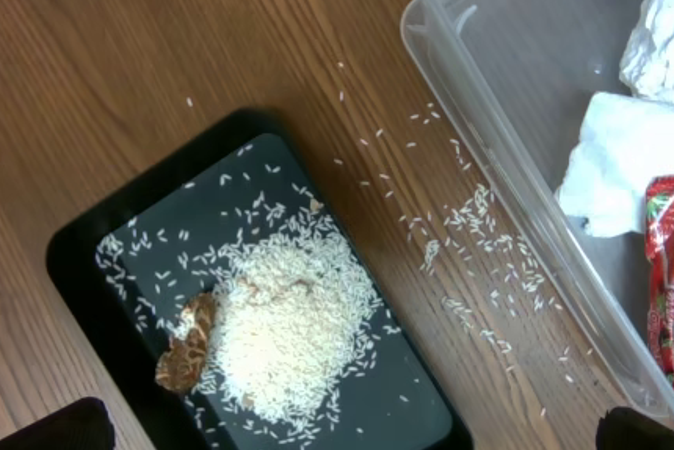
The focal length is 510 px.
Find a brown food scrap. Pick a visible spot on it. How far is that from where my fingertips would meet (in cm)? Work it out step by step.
Where the fingertips would meet: at (353, 428), depth ≈ 9.5 cm
Brown food scrap: at (184, 361), depth ≈ 34.8 cm
Forward = object depth - fingertip depth = 34.8 - 9.5 = 25.3 cm
Right of the fingertips ≈ -11.8 cm
Down from the fingertips ≈ 4.3 cm
Straight-line distance = √(forward² + right² + down²) = √(25.3² + (-11.8)² + 4.3²) = 28.2 cm
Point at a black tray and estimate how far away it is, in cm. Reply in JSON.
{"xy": [398, 435], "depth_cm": 36.0}
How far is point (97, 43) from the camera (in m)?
0.36
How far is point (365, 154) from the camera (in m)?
0.35
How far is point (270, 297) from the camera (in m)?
0.36
